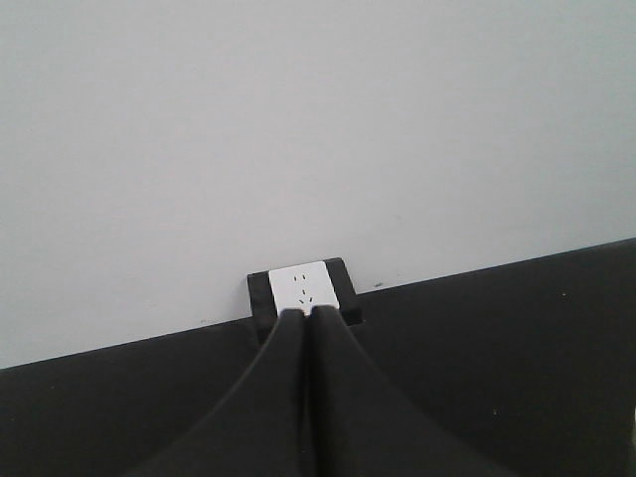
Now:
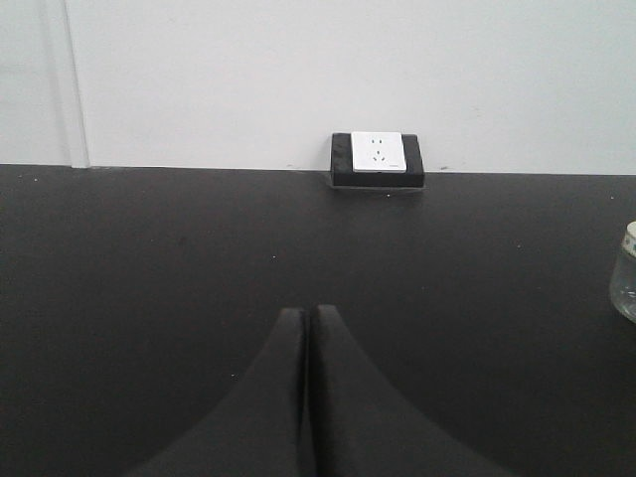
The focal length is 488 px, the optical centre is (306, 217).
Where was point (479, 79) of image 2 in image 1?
[394, 186]
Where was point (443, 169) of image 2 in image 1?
[378, 286]
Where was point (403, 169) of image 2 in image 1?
[336, 307]
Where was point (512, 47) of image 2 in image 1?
[421, 149]
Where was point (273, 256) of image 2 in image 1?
out of view
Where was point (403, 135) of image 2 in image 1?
[327, 262]
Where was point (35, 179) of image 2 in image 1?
out of view
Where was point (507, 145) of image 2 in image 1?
[438, 247]
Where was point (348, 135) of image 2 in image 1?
[265, 276]
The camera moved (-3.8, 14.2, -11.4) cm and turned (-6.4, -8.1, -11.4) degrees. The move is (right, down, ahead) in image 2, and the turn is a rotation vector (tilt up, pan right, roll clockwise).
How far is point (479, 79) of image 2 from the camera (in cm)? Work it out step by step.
In image 1: (394, 186)
Lens distortion: small
Corrected for the turn = (394, 186) rotated by (6.4, 8.1, 11.4) degrees = (479, 155)
Disparity in y = 155 - 79 = 76 px
Pixels from centre = 155 - 217 = -62 px
Depth = (focal length × move down - pixels from centre × move ahead) / disparity = (488 × 14.2 - (-62) × (-11.4)) / 76 = (6929.6 - 706.8) / 76 = 6222.8 / 76 = 81.9 cm
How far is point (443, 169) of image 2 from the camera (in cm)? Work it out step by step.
In image 1: (378, 286)
Lens distortion: small
Corrected for the turn = (378, 286) rotated by (6.4, 8.1, 11.4) degrees = (439, 253)
Disparity in y = 253 - 169 = 84 px
Pixels from centre = 253 - 217 = 36 px
Depth = (focal length × move down - pixels from centre × move ahead) / disparity = (488 × 14.2 - 36 × (-11.4)) / 84 = (6929.6 - (-410.4)) / 84 = 7340 / 84 = 87.4 cm
